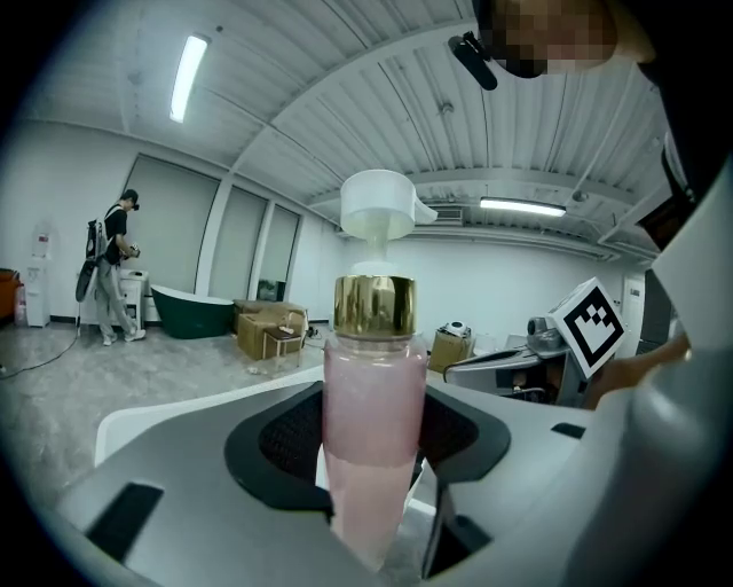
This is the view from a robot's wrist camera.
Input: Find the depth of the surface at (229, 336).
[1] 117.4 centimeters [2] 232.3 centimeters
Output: [2] 232.3 centimeters
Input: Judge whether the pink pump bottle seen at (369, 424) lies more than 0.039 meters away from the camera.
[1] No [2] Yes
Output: [2] Yes
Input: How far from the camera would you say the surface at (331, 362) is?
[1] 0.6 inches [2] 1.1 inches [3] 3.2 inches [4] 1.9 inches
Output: [3] 3.2 inches
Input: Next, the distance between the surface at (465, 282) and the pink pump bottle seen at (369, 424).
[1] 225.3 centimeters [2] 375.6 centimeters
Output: [2] 375.6 centimeters
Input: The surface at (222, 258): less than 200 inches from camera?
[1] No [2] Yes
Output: [2] Yes
